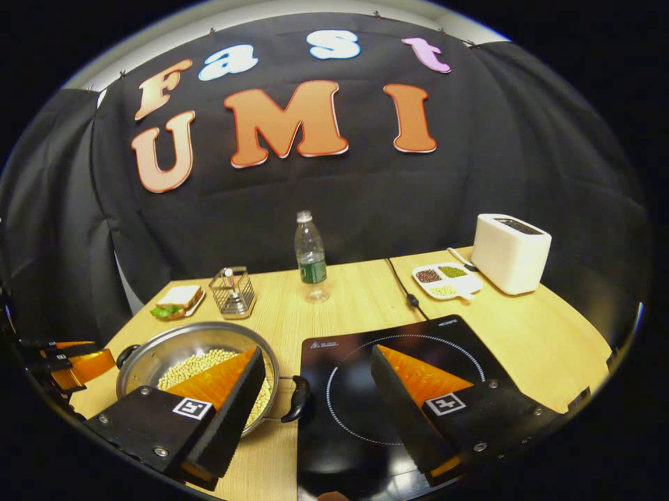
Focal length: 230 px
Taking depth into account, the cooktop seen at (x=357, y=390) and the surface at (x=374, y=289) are 32.9 cm apart.
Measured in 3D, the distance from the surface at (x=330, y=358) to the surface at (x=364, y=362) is 4.6 cm.
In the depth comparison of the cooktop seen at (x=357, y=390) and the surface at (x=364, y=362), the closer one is the cooktop seen at (x=357, y=390).
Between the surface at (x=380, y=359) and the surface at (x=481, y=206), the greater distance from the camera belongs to the surface at (x=481, y=206).
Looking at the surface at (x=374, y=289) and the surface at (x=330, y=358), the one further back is the surface at (x=374, y=289).
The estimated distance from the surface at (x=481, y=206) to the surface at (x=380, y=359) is 83.4 cm.
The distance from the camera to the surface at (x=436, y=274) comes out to 51.7 cm.
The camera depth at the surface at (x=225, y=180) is 59.8 cm.
